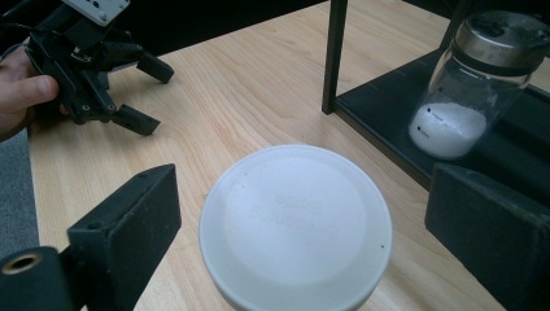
1. What's the camera depth reading for the metal cap seen at (497, 43)? In metres, please. Tell me briefly.
Close to 0.172 m.
2. Tell me whether the surface at (38, 99) is closer to the camera than the surface at (125, 214). Return a boolean.
False
3. In terms of depth, which comes first from the camera: the surface at (457, 55) or the white round-lidded container seen at (295, 224)? Answer in a sentence.
It's the white round-lidded container seen at (295, 224).
4. What's the as-the-crow-flies distance from the metal cap seen at (497, 43) to the surface at (129, 290)? In metres, please. Tell me briefly.
Straight line: 0.225 m.
5. Compute the depth of the surface at (129, 290) in camera coordinates. In metres, please. Answer in a sentence.
That's 0.063 m.
